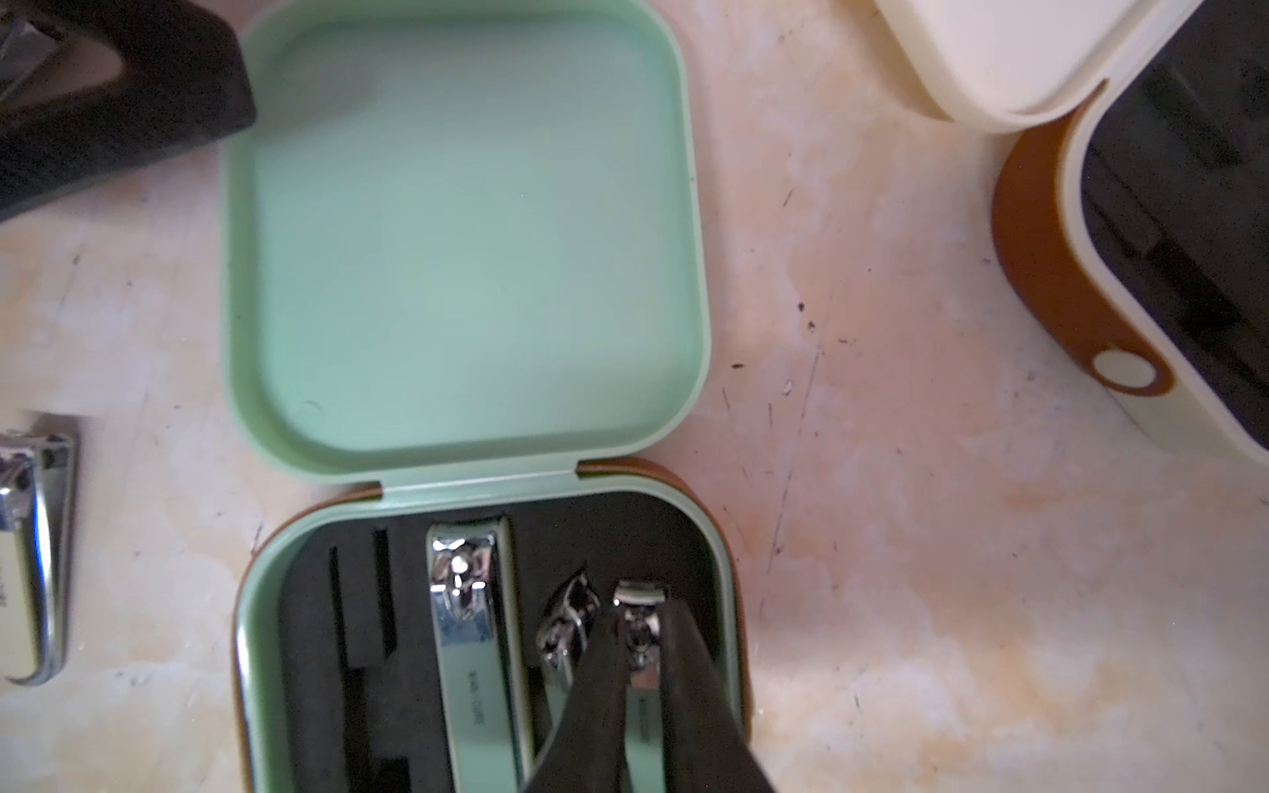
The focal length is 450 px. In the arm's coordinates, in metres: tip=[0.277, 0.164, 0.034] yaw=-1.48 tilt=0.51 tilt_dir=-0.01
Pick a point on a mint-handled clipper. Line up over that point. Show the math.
Mint-handled clipper: at (642, 599)
Where the gripper would land: (636, 635)
Offset right in the image ≈ 0.001 m
Offset up in the image ≈ 0.005 m
Image right, in the arm's axes = (cos(yaw), sin(yaw)) = (cos(-1.48), sin(-1.48)) = (0.091, -0.996)
Image up, in the arm's axes = (-sin(yaw), cos(yaw)) = (0.996, 0.091)
Move = offset right · image right + offset up · image up = 0.001 · (0.091, -0.996) + 0.005 · (0.996, 0.091) = (0.005, -0.001) m
New position = tip + move = (0.277, 0.164) + (0.005, -0.001) = (0.282, 0.163) m
Distance to move = √(0.005² + (-0.001)²) = 0.005 m
Lined up to begin with (within 0.02 m)? 0.005 < 0.02, so yes
